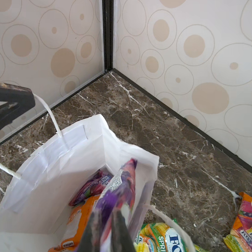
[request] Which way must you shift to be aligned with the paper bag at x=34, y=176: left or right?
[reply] That's left.
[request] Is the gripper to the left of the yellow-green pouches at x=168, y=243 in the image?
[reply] yes
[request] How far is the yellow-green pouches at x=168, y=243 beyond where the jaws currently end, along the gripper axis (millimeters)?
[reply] Approximately 134 mm.
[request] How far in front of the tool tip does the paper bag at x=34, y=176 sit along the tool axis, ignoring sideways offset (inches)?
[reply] 4.4 in along the approach axis.
